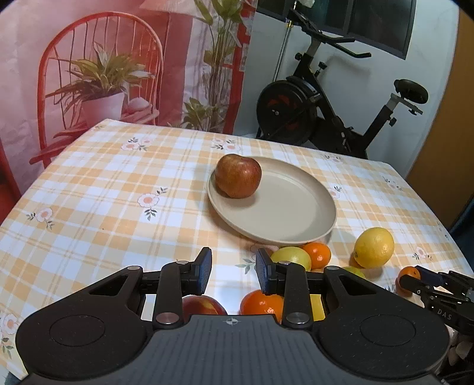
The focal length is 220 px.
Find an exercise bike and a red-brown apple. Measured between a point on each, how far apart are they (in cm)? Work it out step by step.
Exercise bike: at (288, 104), depth ≈ 132.1 cm
Red-brown apple: at (237, 174), depth ≈ 29.5 cm
Difference in the image plane ≈ 69.2 cm
Depth difference = 132.1 − 29.5 = 102.6 cm
Total distance = √(difference in the image plane² + depth difference²) = √(69.2² + 102.6²) = 123.8 cm
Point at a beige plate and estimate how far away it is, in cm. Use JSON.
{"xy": [290, 209], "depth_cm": 33.1}
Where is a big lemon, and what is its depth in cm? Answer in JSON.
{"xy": [374, 248], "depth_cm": 23.4}
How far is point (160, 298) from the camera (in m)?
0.072
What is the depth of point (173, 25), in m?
0.531
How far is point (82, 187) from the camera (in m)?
0.299
